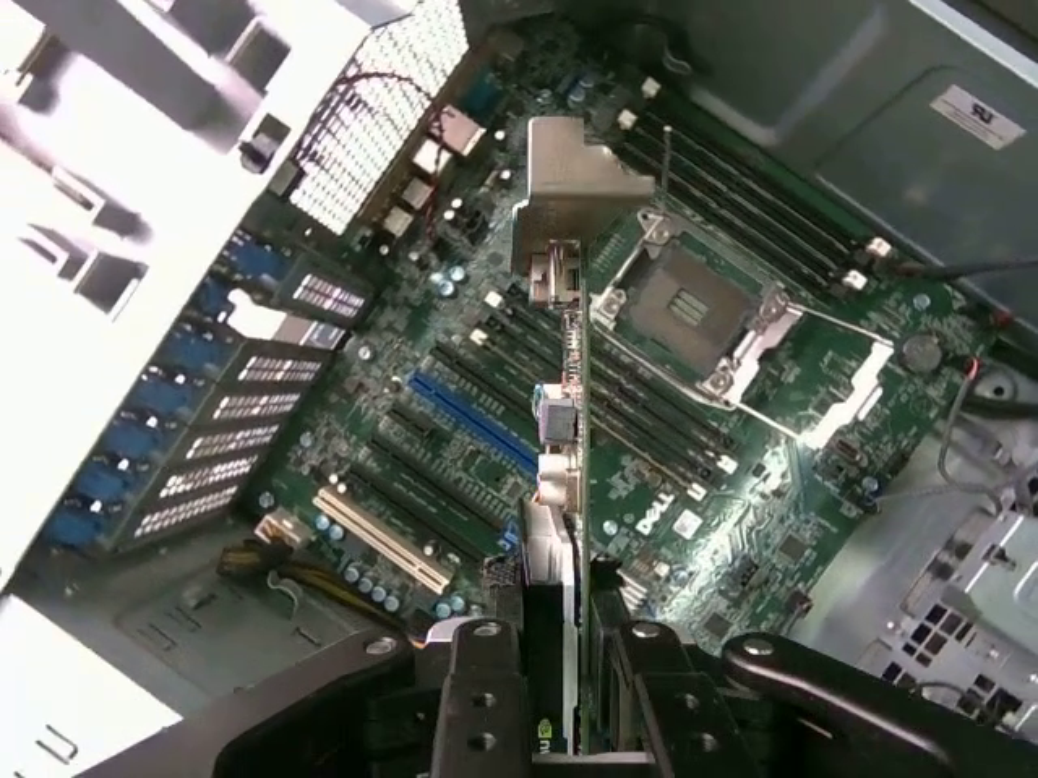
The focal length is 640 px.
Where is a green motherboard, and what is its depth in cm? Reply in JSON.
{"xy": [722, 514], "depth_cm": 34.4}
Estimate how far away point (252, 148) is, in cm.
19.8
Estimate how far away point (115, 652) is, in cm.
22.2
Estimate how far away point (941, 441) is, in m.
0.322
